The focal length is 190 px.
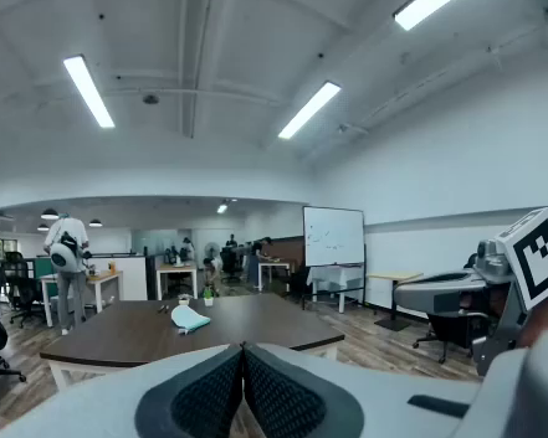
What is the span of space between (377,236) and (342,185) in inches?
47.88

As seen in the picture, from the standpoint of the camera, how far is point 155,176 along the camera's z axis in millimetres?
3088

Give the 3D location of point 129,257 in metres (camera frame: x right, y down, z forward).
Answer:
(-2.499, 0.608, 2.630)

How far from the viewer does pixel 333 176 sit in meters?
3.970

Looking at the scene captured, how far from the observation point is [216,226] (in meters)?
5.723

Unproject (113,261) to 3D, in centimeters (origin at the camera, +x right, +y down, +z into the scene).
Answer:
(-273.3, 64.7, 244.9)

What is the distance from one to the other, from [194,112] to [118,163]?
5.640ft

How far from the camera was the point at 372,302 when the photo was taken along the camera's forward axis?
2989 mm

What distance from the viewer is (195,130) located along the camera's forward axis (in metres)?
3.373

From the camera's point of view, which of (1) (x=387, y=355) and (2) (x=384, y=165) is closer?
(1) (x=387, y=355)

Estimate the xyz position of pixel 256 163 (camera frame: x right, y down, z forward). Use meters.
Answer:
(-0.349, -1.204, 4.022)

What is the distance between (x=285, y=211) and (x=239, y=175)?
7.339 ft

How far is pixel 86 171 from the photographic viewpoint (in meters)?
2.492

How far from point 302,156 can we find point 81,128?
478.1 cm

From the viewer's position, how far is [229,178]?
3.706 meters

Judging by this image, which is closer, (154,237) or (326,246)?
(326,246)

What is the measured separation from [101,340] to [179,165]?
11.290 feet

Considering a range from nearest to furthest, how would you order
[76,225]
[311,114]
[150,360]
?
[150,360]
[76,225]
[311,114]

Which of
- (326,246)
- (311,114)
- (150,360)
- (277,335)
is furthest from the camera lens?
(326,246)

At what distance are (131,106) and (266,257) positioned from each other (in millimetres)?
4330

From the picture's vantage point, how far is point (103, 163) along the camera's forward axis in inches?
105.12

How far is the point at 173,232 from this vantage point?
538.1 centimetres

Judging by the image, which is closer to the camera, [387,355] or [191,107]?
[387,355]
